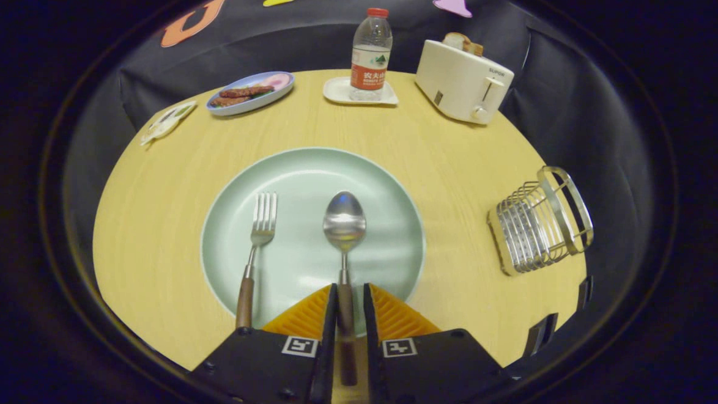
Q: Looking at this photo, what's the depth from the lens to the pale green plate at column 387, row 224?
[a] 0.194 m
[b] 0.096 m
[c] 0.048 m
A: [a]
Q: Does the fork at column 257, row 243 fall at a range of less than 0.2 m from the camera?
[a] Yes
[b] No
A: [a]
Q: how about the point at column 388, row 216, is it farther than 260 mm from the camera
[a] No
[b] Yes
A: [a]
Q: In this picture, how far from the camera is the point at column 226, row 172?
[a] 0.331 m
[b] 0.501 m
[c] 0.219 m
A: [c]
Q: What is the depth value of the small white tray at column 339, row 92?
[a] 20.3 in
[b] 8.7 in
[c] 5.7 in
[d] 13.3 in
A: [d]
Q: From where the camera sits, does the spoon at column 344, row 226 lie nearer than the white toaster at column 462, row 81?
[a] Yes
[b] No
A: [a]
